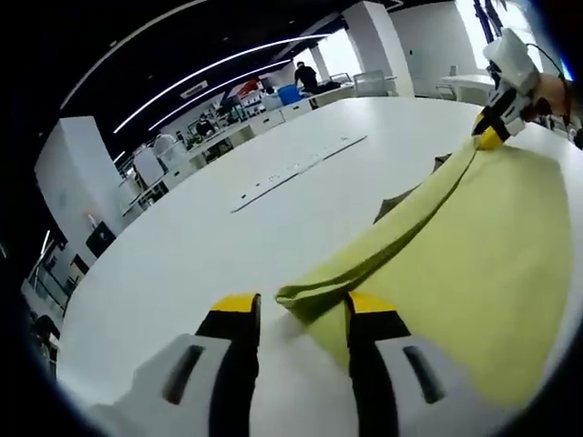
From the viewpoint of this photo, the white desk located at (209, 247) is 25 cm away.
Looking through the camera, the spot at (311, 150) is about 39 cm away.
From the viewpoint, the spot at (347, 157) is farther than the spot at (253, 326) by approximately 23 cm.
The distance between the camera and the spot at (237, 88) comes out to 512 cm.
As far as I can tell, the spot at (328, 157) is 33 cm from the camera.
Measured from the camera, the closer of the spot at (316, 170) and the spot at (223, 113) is the spot at (316, 170).
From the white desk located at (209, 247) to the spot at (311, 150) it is 27 cm.
